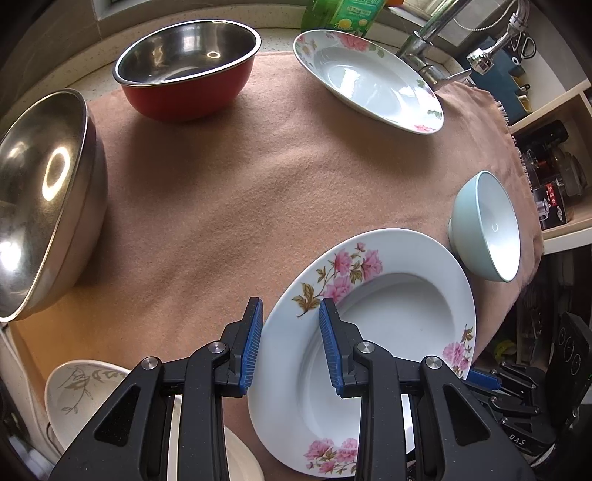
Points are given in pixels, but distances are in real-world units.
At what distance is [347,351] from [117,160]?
0.635 feet

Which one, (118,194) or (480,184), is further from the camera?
(480,184)

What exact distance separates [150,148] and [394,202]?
0.658 feet

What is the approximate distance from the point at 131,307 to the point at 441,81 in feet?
1.407

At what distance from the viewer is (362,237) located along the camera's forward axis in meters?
0.129

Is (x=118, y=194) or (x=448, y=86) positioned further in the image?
(x=448, y=86)

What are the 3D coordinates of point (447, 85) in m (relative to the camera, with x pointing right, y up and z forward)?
(0.289, 0.294, 0.264)

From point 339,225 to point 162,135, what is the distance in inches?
5.98

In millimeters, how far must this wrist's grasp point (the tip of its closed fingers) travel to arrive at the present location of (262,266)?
31

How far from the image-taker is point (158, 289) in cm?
12.5

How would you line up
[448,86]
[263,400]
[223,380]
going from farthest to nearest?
[448,86] > [263,400] > [223,380]

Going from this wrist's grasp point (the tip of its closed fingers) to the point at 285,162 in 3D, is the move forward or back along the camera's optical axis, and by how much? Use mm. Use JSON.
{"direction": "forward", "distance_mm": 27}

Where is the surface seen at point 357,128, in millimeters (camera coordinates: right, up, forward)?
(61, 106, 181)

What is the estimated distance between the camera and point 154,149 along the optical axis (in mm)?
136

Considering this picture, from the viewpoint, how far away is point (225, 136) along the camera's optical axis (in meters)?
0.151

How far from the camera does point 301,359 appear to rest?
0.377ft

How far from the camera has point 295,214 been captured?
15.4 centimetres

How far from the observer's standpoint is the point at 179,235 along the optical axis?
0.433 feet

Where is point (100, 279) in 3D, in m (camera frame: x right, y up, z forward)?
(-0.131, -0.023, 0.114)

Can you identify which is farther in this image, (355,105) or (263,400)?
(355,105)

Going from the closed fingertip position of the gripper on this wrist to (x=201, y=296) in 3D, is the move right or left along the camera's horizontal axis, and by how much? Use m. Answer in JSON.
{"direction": "left", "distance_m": 0.056}

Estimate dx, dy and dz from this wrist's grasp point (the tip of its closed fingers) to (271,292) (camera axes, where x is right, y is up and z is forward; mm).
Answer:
(-12, 4, 12)

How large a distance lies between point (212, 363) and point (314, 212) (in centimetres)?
11.9

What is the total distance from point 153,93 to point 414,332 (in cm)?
24.1

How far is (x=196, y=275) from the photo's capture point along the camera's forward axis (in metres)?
0.132

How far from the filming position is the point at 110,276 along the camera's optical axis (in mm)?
116

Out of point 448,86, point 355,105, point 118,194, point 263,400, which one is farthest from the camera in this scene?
point 448,86
